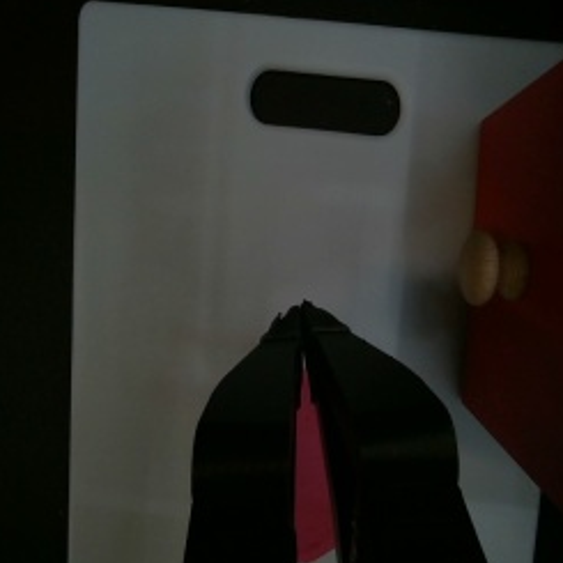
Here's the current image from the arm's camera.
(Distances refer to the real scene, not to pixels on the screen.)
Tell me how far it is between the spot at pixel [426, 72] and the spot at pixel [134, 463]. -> That's roughly 0.226 m.
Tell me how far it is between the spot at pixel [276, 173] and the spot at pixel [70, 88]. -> That's roughly 0.119 m.
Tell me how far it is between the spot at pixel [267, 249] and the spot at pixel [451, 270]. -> That's roughly 0.098 m.
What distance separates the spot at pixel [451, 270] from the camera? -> Looks like 0.191 m.
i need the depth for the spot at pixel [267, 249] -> Close to 0.194 m.
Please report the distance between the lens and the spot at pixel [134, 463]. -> Looks like 0.203 m.
